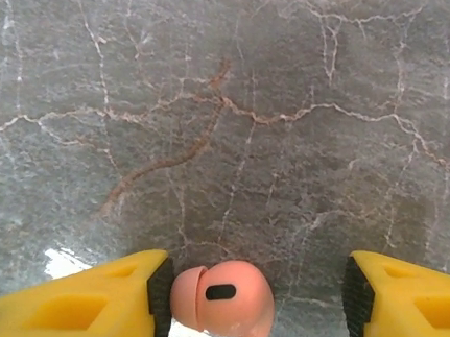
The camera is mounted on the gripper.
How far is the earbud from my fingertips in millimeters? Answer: 13
